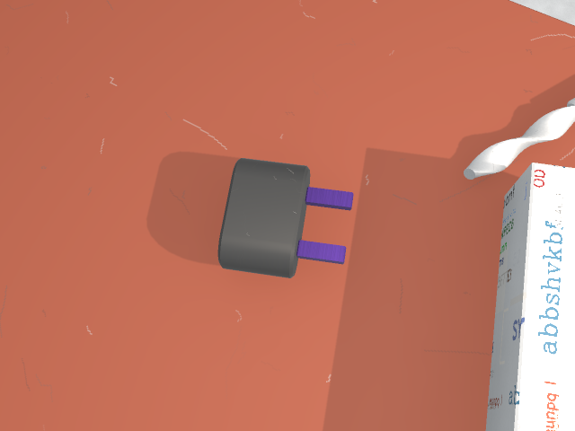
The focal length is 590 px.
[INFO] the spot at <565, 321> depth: 19 cm.
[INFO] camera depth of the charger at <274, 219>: 22 cm.
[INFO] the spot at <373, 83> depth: 26 cm.
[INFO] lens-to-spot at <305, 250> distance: 23 cm.
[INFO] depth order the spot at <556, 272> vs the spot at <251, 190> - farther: The spot at <251, 190>.
